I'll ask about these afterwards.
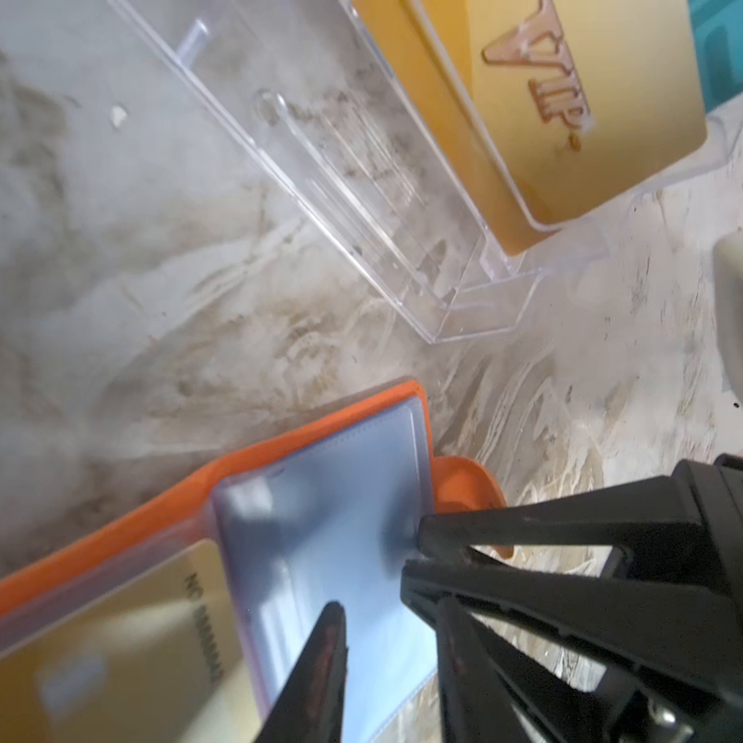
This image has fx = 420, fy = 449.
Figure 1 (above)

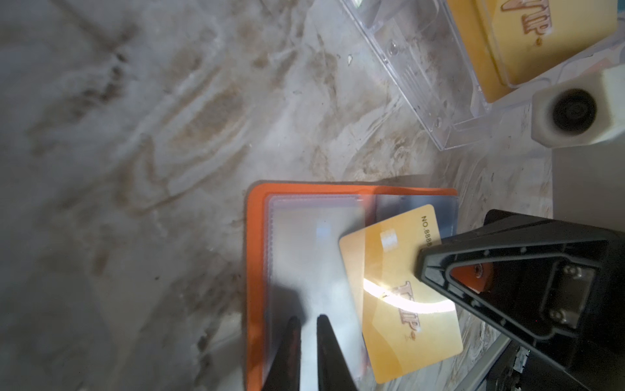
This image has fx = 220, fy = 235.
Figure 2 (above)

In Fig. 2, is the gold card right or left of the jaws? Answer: right
